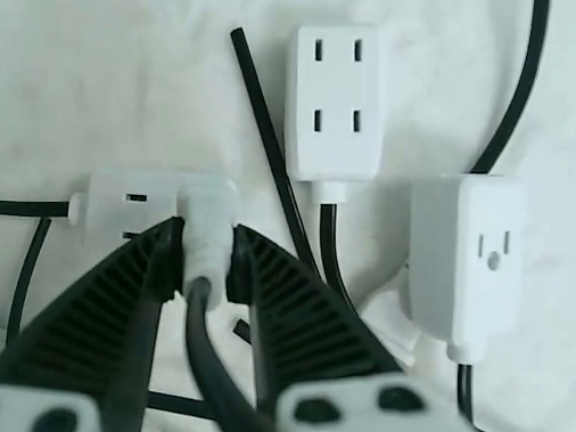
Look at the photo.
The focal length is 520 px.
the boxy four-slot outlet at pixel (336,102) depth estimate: 16.1 cm
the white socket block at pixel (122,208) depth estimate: 18.7 cm
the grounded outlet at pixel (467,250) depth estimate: 14.8 cm
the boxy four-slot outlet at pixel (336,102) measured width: 3.0 cm
